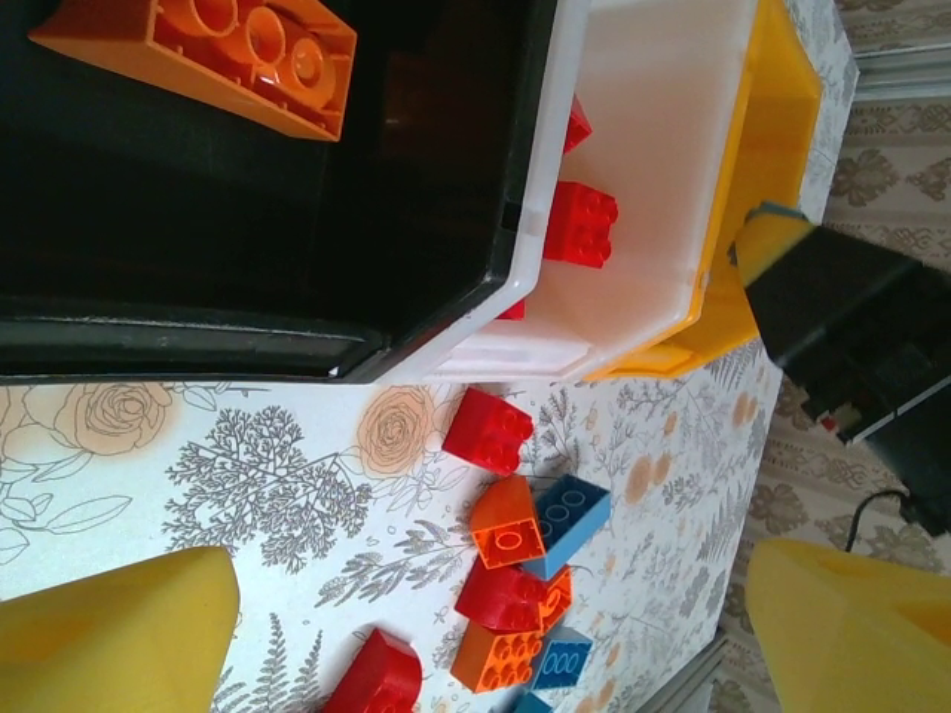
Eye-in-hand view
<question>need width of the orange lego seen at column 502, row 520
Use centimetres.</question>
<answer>3.2 centimetres</answer>
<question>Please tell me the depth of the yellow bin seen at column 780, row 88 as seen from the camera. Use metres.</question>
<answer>0.298 metres</answer>
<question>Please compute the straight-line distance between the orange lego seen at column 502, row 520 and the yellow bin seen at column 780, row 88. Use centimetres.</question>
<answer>26.3 centimetres</answer>
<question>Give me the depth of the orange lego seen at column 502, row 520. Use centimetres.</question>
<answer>28.1 centimetres</answer>
